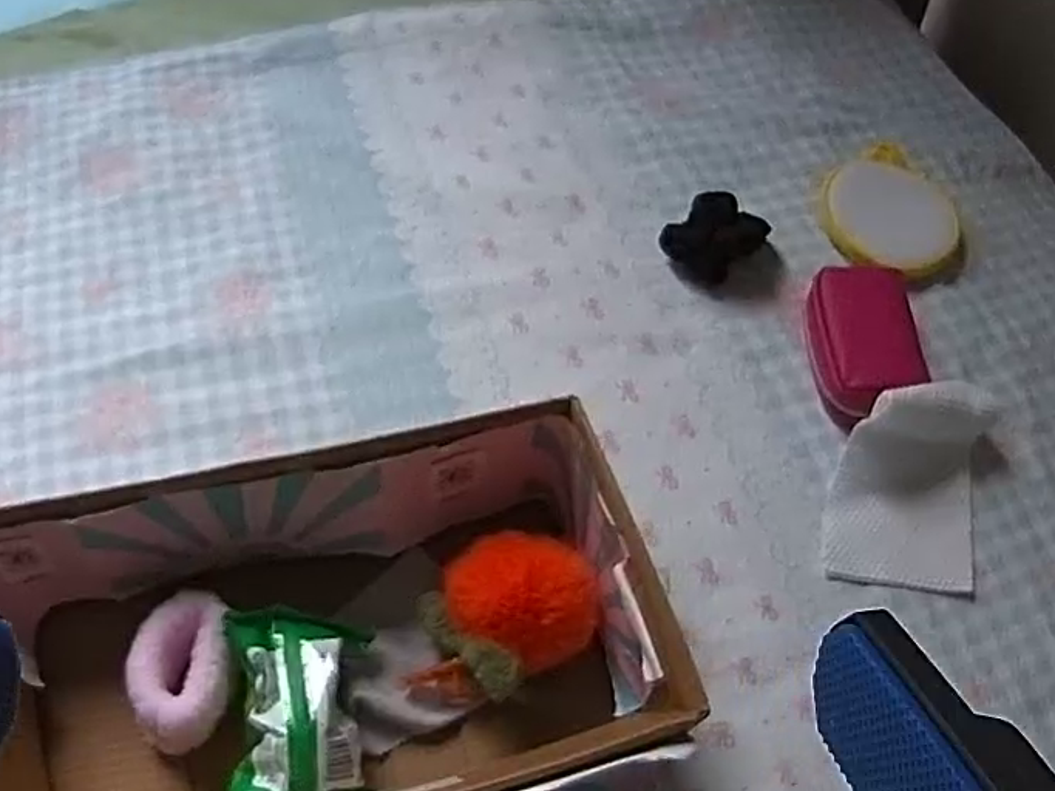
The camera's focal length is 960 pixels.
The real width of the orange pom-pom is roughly 8 cm.
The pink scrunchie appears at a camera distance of 43 cm.
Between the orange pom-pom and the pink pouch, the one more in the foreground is the orange pom-pom.
